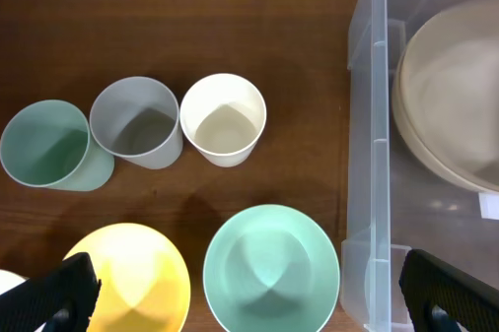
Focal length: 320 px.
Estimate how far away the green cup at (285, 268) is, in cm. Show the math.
True span ≈ 12.3 cm
Edges: (204, 268), (338, 268)
Span in the image = 338 - 204 = 134 px
Depth = focal length × true span / span in the image = 320 × 12.3 / 134 = 29.4 cm
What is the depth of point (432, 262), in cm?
8.2
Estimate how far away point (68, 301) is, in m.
0.081
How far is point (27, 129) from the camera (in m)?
0.288
